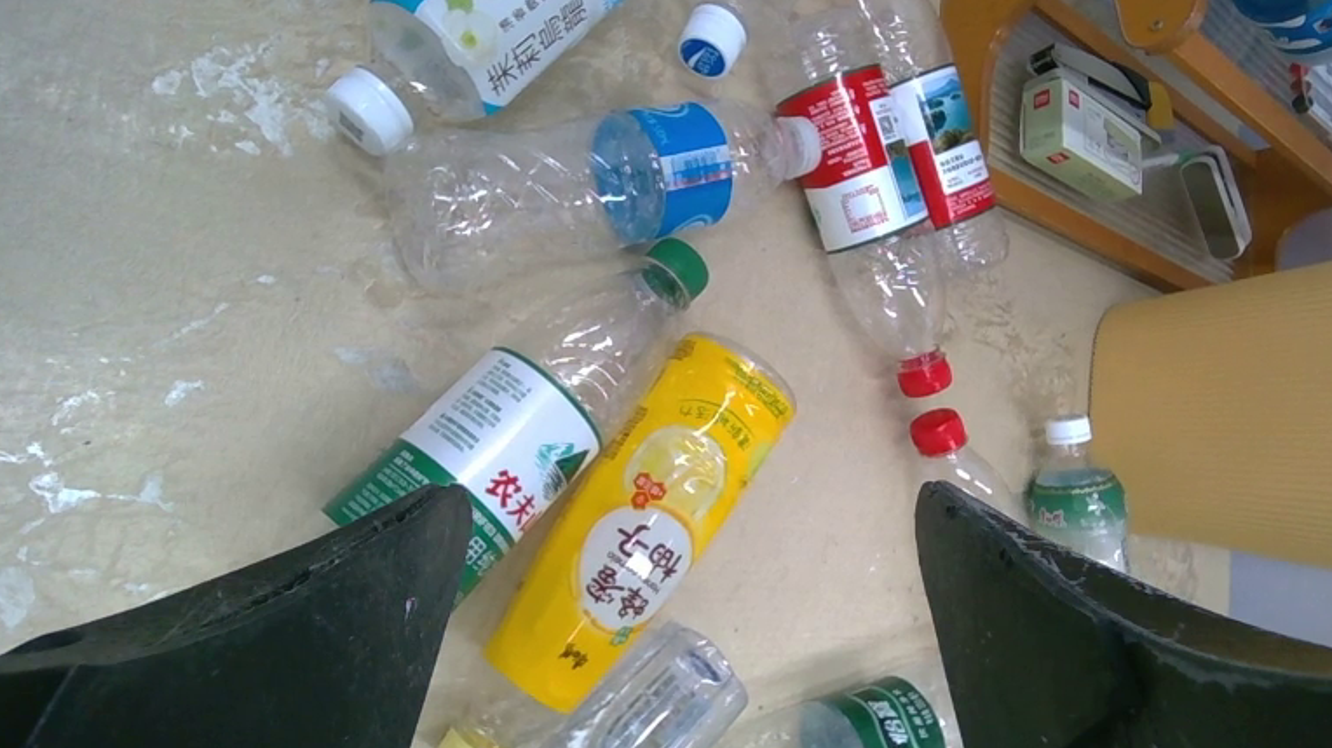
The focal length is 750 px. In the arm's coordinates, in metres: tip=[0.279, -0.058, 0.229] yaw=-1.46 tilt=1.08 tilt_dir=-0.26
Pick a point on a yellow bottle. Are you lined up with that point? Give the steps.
Yellow bottle: pixel (652, 504)
Going straight down, the gripper lands at: (423, 476)
Offset right in the picture ≈ 0.080 m
Offset up in the picture ≈ -0.011 m
Picture right, in the arm's axes = (cos(yaw), sin(yaw)) = (cos(-1.46), sin(-1.46)) = (0.111, -0.994)
Picture up, in the arm's axes = (-sin(yaw), cos(yaw)) = (0.994, 0.111)
Move = offset right * picture right + offset up * picture up = 0.080 * (0.111, -0.994) + (-0.011) * (0.994, 0.111) = (-0.002, -0.081) m
Goal = tip + move = (0.279, -0.058) + (-0.002, -0.081) = (0.277, -0.139) m
Distance to move = sqrt((-0.002)^2 + (-0.081)^2) = 0.081 m
Lined up (within 0.02 m)? 0.081 >= 0.02, so no
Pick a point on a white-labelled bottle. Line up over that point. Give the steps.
White-labelled bottle: pixel (483, 13)
Going straight down, the gripper lands at: (423, 476)
Offset right in the picture ≈ -0.003 m
Offset up in the picture ≈ 0.178 m
Picture right, in the arm's axes = (cos(yaw), sin(yaw)) = (cos(-1.46), sin(-1.46)) = (0.111, -0.994)
Picture up, in the arm's axes = (-sin(yaw), cos(yaw)) = (0.994, 0.111)
Move = offset right * picture right + offset up * picture up = -0.003 * (0.111, -0.994) + 0.178 * (0.994, 0.111) = (0.177, 0.023) m
Goal = tip + move = (0.279, -0.058) + (0.177, 0.023) = (0.456, -0.035) m
Distance to move = sqrt(0.177^2 + 0.023^2) = 0.178 m
Lined up before moving (within 0.02 m)? 0.178 >= 0.02, so no
